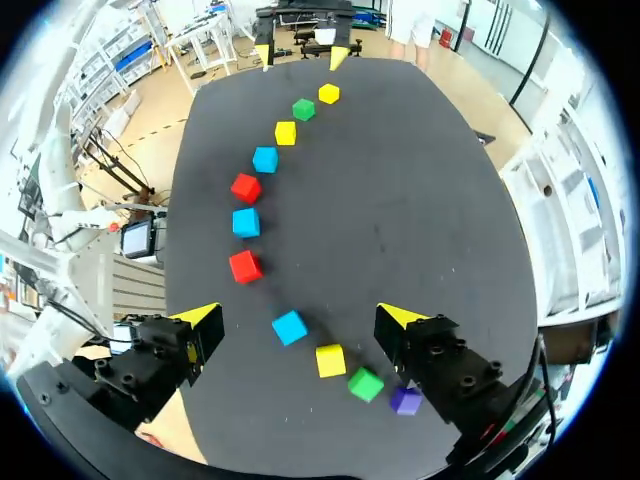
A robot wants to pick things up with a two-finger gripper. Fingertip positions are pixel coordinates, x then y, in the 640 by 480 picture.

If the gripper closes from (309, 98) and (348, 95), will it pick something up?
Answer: Yes

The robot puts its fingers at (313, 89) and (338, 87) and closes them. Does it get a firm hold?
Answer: No

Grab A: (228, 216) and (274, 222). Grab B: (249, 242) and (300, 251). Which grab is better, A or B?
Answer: A

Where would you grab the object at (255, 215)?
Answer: [[232, 229], [267, 224]]

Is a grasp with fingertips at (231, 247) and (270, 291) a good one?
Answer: Yes

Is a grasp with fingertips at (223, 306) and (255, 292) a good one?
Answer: No

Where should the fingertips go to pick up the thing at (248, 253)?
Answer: [[232, 275], [266, 261]]

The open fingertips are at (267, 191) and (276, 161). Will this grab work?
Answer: No

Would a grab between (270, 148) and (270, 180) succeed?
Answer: Yes

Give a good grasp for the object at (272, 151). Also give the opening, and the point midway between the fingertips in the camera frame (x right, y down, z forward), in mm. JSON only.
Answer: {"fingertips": [[252, 162], [283, 165]], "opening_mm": 53, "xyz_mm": [-63, -111, 323]}

